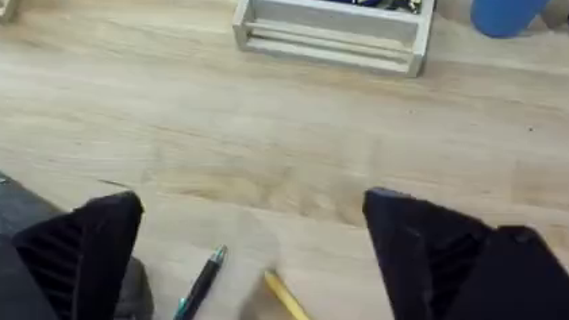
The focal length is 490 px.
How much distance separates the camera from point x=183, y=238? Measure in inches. 17.5 inches
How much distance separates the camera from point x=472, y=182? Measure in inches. 17.8 inches
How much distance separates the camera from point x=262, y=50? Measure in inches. 19.9 inches
